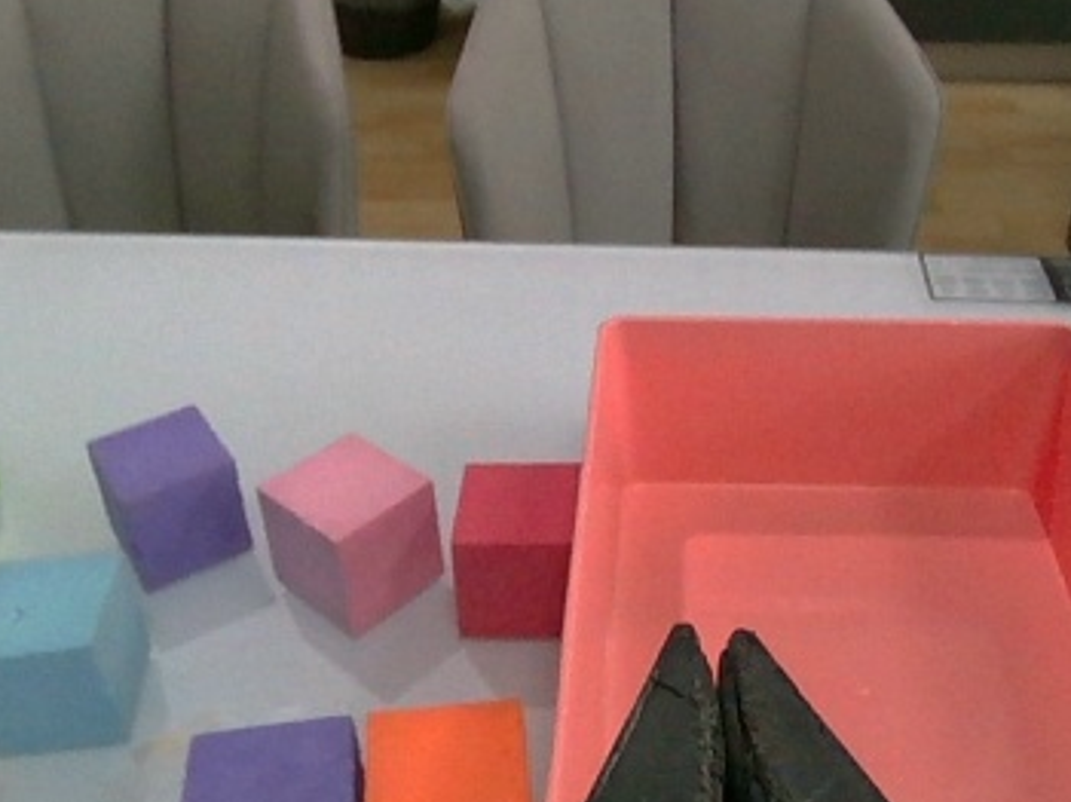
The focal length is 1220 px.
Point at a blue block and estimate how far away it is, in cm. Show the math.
Location: (50, 659)
Edges: (42, 558), (63, 747)
Span in the image = √((63 − 42)² + (747 − 558)²) = 190 px
Physical span ≈ 8.2 cm
Depth = focal length × physical span ÷ span in the image = 1220 × 8.2 ÷ 190 = 52.7 cm
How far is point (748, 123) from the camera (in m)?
1.135
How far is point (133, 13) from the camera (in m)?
1.185
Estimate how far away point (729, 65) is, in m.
1.119
